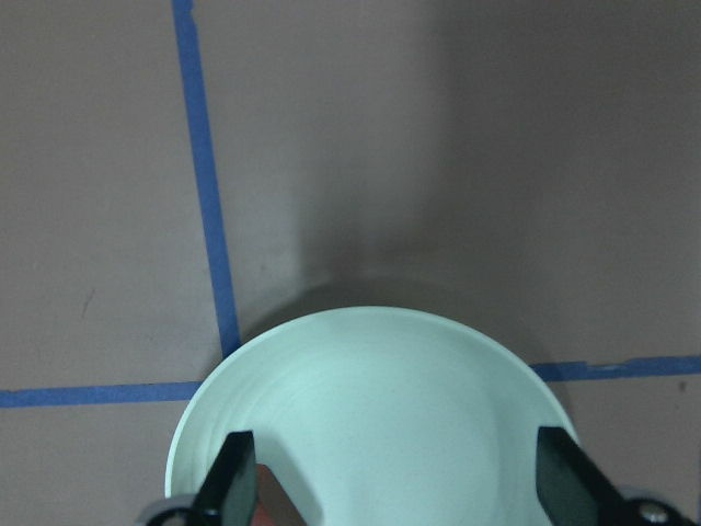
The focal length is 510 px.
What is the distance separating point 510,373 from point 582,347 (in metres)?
0.047

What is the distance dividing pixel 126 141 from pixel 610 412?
0.274 m

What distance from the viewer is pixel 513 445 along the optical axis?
0.828 feet

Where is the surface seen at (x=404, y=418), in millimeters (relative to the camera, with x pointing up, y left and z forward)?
(-78, -26, 258)

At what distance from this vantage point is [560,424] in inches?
9.17

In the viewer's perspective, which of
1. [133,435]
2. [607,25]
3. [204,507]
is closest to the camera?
[204,507]

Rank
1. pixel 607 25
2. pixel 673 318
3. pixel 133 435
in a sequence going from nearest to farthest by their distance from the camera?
pixel 607 25, pixel 673 318, pixel 133 435

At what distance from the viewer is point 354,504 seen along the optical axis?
267mm

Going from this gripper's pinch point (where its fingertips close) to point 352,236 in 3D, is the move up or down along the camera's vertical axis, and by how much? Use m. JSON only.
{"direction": "up", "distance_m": 0.071}

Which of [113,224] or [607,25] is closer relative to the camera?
[607,25]

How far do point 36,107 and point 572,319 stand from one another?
0.911 ft

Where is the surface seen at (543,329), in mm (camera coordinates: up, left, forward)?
(-32, -94, 252)

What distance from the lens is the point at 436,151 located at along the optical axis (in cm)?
23.8

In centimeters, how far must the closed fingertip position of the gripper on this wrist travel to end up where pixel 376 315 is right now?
7.4

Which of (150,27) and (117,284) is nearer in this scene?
(150,27)

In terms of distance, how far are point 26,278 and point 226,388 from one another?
0.117 meters

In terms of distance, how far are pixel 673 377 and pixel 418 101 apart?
0.611 feet

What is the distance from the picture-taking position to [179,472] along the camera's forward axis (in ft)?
0.802

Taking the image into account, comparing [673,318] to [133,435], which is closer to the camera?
[673,318]

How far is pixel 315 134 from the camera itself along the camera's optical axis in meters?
0.239

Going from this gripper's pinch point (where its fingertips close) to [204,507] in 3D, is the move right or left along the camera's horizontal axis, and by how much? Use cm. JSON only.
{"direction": "left", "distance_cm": 4.5}

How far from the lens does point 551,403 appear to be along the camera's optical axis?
229 millimetres

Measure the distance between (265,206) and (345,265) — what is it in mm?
48

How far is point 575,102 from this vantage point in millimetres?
232

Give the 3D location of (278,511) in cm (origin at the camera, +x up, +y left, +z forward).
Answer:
(-12.0, 3.6, 24.7)

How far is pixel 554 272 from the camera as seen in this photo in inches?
9.70

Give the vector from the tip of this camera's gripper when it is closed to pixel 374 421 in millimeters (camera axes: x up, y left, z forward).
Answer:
(-22, 2, 99)
